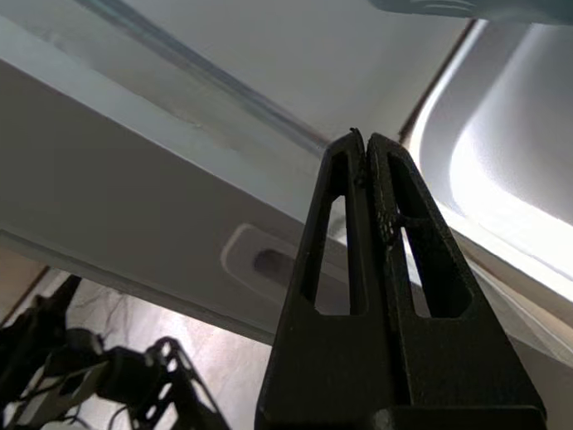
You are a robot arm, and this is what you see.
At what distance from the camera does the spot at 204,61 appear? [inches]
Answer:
20.9 in
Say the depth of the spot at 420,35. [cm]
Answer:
59.6 cm
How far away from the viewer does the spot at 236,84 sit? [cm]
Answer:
54.9 cm
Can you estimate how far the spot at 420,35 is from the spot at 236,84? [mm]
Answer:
219 mm
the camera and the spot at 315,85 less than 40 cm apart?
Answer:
nope
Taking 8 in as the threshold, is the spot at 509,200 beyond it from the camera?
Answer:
yep
